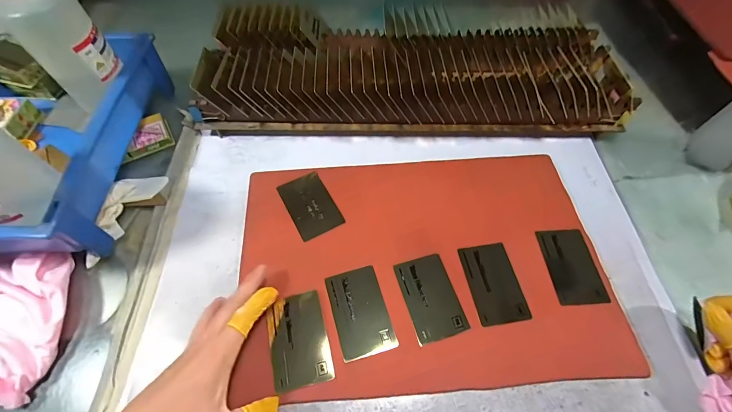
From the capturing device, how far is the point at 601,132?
0.47 m

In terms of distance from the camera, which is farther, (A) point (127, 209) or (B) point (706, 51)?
(B) point (706, 51)

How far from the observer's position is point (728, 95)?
1.669 ft

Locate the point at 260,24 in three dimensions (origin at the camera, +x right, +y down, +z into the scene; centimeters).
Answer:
(-14.2, -24.6, 46.5)

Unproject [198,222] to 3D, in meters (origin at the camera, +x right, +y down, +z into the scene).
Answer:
(-0.198, 0.019, 0.406)

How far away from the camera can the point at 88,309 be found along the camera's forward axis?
367 millimetres

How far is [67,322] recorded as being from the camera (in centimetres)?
35.1

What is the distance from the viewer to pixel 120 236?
395mm

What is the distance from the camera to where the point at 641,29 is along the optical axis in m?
0.68

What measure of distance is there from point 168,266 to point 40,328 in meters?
0.12

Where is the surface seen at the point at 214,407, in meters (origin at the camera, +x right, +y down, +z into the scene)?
(-0.112, 0.149, 0.254)

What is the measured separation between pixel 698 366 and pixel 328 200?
404mm

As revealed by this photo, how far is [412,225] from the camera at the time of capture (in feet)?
1.32

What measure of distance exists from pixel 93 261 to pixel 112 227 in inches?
1.68

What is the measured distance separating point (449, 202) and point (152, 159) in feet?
1.30

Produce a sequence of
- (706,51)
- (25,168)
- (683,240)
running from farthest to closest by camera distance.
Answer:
(706,51) > (683,240) > (25,168)

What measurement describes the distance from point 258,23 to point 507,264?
0.44 metres

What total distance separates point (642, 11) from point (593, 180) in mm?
490

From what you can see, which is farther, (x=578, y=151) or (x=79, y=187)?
(x=578, y=151)

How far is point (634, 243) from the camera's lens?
0.40 m

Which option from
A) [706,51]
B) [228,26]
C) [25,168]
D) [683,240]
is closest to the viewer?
[25,168]

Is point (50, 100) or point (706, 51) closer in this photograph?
point (50, 100)

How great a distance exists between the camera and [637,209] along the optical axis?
1.383 ft
